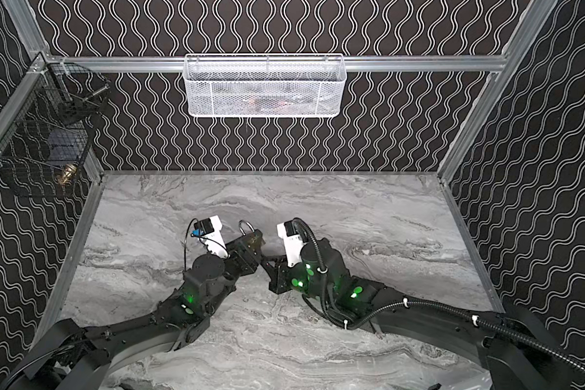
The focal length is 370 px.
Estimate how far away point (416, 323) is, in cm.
53.1
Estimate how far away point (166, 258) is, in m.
1.03
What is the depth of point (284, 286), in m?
0.73
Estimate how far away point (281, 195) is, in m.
1.17
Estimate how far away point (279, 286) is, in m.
0.72
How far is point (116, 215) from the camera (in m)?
1.12
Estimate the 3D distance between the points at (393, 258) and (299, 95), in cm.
52.2
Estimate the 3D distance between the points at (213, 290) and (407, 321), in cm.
32.6
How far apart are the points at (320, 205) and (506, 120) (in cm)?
54.3
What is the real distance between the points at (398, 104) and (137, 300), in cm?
91.8
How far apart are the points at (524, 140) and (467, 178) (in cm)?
25.3
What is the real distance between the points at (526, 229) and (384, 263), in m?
0.34
